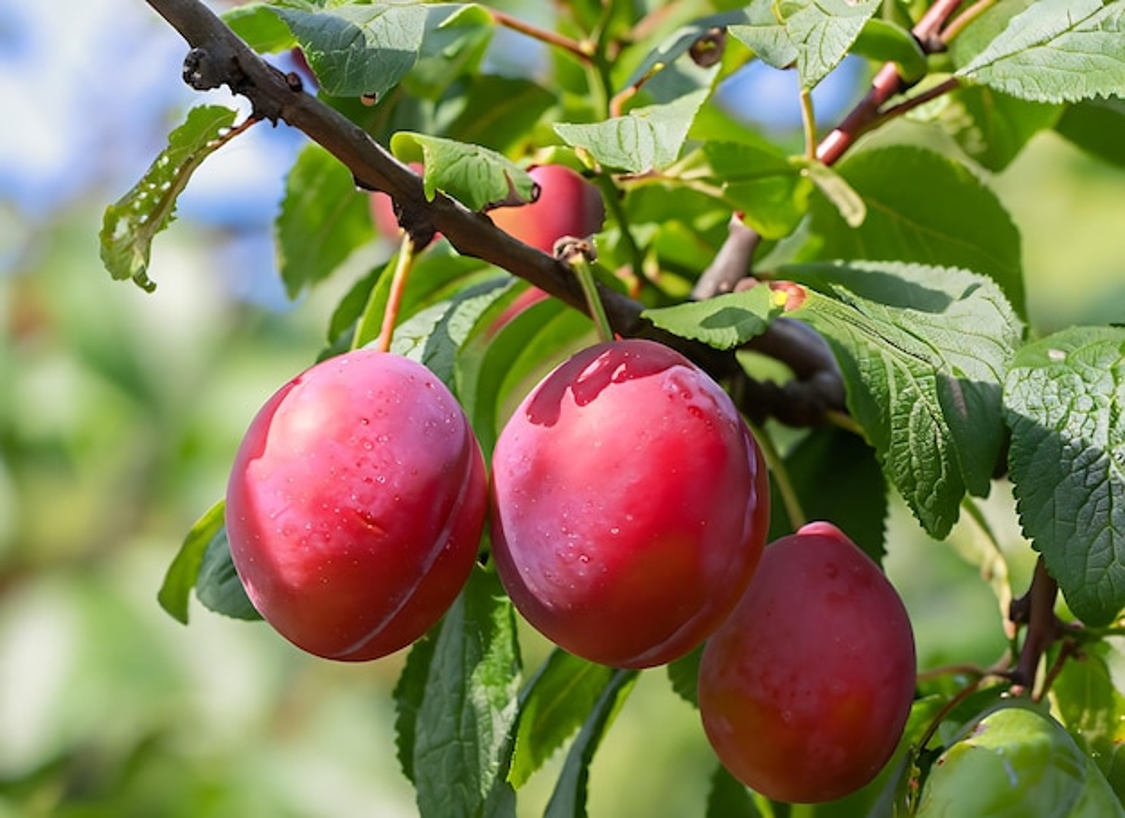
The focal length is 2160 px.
From where the picture was taken, the small plum at [626, 506] is about 0.326 m away.
A string stretched from the green leaf at [921, 371] to the plum stem at [396, 293] would measure 0.089 m.
In this image, the depth of the plum stem at [396, 293] is roughly 0.368 m.
